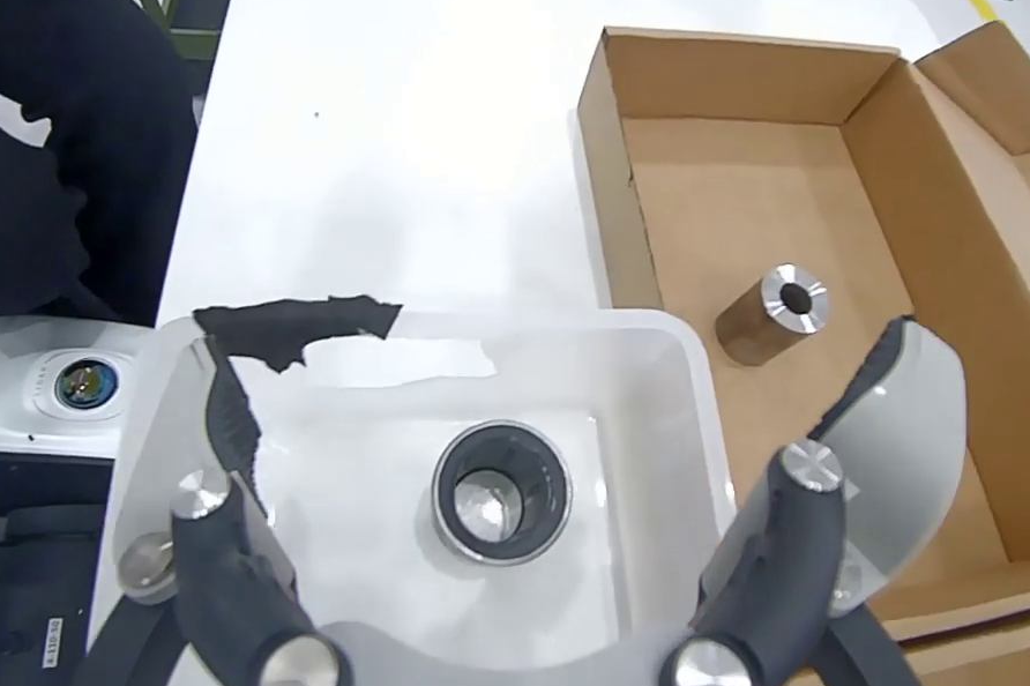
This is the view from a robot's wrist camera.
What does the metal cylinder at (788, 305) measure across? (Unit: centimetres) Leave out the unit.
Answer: 3
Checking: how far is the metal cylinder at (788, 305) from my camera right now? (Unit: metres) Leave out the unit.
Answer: 0.28
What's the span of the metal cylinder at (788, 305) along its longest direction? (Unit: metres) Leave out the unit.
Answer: 0.06
